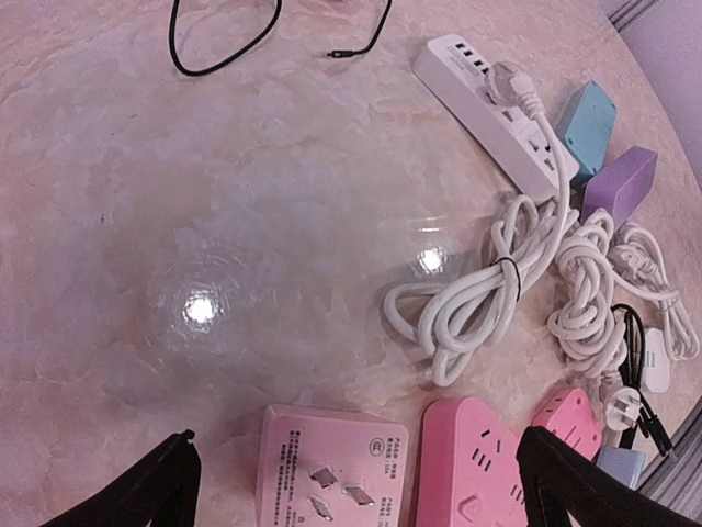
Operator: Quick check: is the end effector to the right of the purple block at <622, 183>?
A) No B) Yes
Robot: A
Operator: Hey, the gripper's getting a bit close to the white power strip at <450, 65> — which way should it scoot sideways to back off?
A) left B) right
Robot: A
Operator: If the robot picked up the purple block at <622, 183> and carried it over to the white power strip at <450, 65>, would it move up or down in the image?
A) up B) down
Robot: A
